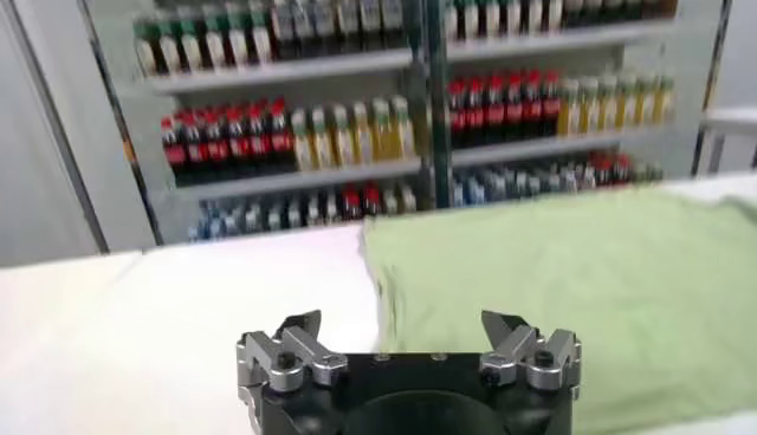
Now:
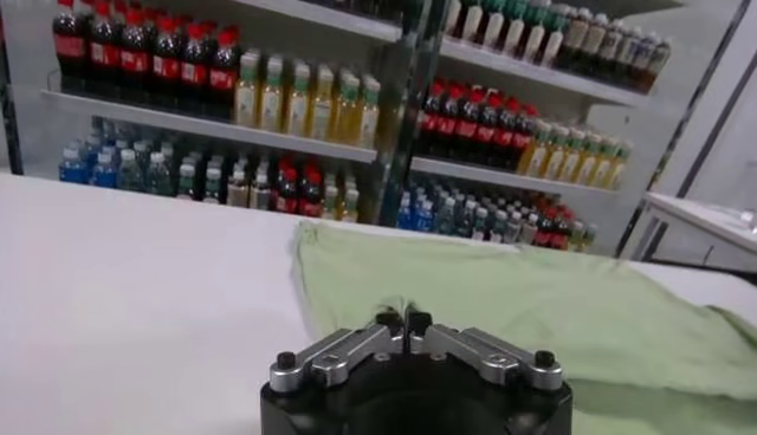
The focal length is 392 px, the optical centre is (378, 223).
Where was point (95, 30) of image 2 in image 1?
[188, 136]
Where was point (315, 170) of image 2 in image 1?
[374, 190]
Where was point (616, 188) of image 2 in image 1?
[671, 119]
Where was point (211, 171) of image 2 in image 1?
[292, 215]
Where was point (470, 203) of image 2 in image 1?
[521, 178]
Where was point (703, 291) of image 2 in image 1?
[727, 193]
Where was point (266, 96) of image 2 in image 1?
[318, 143]
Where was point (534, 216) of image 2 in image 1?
[589, 172]
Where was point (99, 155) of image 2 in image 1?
[211, 227]
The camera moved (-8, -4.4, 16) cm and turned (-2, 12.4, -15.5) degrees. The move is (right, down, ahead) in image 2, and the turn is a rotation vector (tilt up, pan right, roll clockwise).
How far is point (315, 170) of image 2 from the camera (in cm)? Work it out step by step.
In image 1: (374, 190)
Lens distortion: small
Without the rotation = (374, 190) rotated by (2, -12.4, 15.5) degrees = (300, 164)
Parallax in x = 300 - 315 = -15 px
Pixels from centre = 300 - 378 = -78 px
Depth = (focal length × move right - pixels from centre × move ahead) / parallax = (392 × (-8) - (-78) × 16) / (-15) = (-3136 - (-1248)) / (-15) = -1888 / (-15) = 125.9 cm
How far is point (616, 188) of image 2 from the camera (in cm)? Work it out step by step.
In image 1: (671, 119)
Lens distortion: small
Without the rotation = (671, 119) rotated by (2, -12.4, 15.5) degrees = (574, 180)
Parallax in x = 574 - 616 = -42 px
Pixels from centre = 574 - 378 = 196 px
Depth = (focal length × move right - pixels from centre × move ahead) / parallax = (392 × (-8) - 196 × 16) / (-42) = (-3136 - 3136) / (-42) = -6272 / (-42) = 149.3 cm
